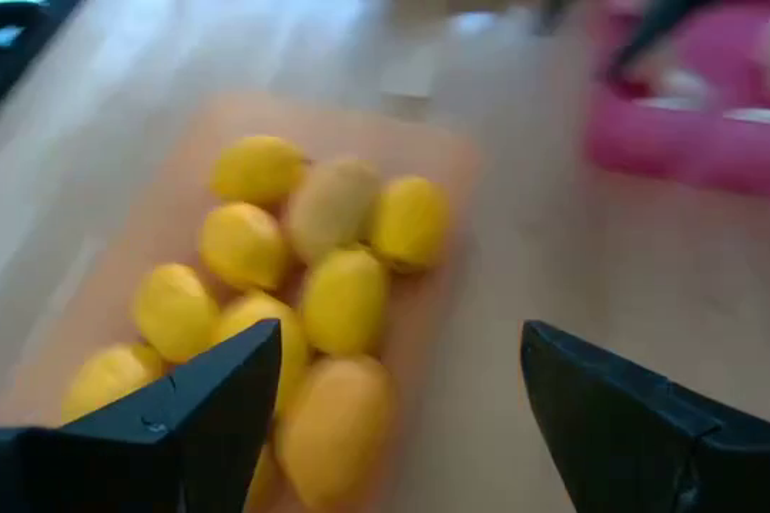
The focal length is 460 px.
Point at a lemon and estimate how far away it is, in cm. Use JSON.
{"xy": [241, 244], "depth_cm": 27.0}
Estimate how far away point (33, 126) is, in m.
0.398
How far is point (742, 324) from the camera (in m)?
0.275
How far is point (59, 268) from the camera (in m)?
0.328
